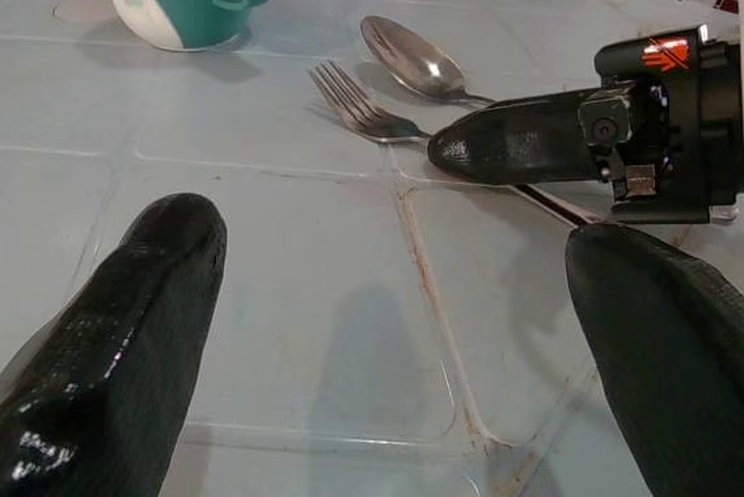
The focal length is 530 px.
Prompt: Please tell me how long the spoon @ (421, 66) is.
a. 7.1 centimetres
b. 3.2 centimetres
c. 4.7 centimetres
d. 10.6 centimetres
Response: a

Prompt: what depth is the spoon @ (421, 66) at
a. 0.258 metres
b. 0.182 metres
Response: a

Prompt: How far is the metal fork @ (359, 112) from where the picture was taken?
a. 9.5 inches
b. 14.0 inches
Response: a

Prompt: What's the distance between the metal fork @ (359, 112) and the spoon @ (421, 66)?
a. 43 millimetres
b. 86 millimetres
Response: a

